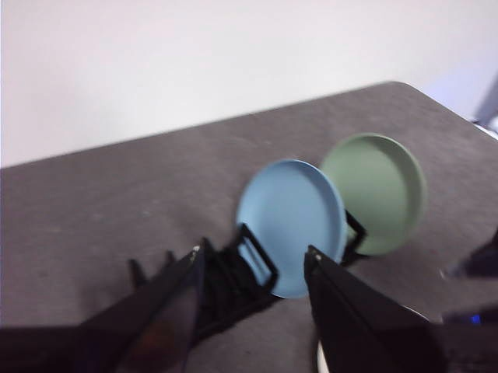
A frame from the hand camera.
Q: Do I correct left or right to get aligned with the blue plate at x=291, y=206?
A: Right
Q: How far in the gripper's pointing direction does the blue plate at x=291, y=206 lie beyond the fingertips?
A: Approx. 37.7 centimetres
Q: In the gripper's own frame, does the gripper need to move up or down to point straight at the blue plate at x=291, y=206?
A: Down
